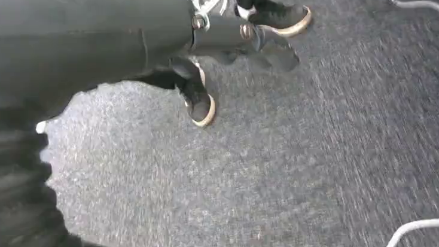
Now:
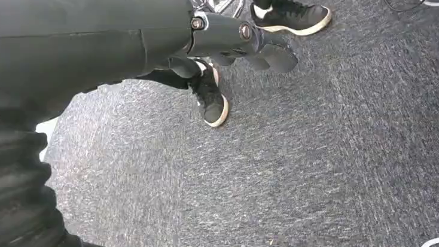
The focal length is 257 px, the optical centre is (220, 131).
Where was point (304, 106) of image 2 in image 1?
[287, 103]
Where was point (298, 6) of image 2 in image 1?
[280, 6]
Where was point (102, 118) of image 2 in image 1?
[91, 121]
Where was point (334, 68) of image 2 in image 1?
[315, 65]
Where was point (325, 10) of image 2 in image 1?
[306, 9]
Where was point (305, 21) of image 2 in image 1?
[287, 20]
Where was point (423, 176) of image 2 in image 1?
[397, 166]
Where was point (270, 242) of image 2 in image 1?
[257, 235]
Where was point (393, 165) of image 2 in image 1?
[370, 156]
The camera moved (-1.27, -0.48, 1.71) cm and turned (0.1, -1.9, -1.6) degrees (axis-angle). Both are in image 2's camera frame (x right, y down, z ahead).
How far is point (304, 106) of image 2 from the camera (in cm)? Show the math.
Same point in image 1: (287, 103)
Lens distortion: small
Without the rotation = (287, 103) rotated by (-0.1, 1.9, 1.6) degrees = (297, 105)
Disparity in x = 297 − 304 = -7 px, too small to triangulate
Estimated depth ≈ 63.8 cm
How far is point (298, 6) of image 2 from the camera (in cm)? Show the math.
Same point in image 1: (280, 6)
Lens distortion: small
Without the rotation = (280, 6) rotated by (-0.1, 1.9, 1.6) degrees = (293, 7)
Disparity in x = 293 − 298 = -5 px, too small to triangulate
Estimated depth ≈ 71.5 cm
